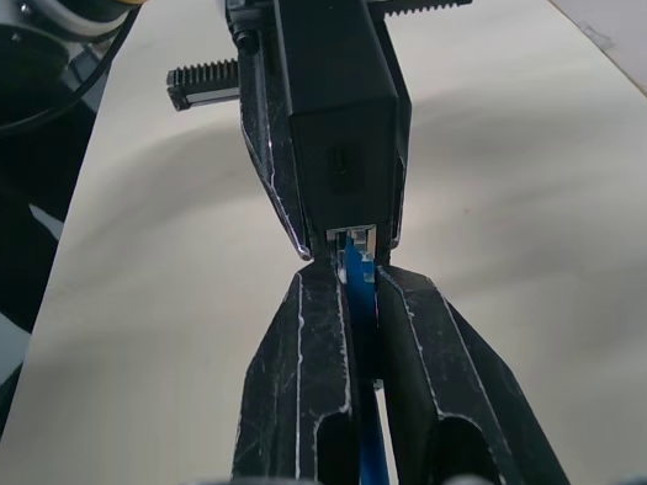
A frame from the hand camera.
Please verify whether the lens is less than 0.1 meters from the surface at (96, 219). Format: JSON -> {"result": false}
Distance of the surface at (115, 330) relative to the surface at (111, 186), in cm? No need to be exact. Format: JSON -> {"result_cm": 13}
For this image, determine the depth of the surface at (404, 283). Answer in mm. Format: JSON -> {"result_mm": 83}
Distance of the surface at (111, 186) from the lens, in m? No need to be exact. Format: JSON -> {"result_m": 0.35}
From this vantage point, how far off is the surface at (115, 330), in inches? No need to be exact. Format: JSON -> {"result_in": 11}
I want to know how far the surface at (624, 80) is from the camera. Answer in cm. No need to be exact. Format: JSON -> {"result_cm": 30}
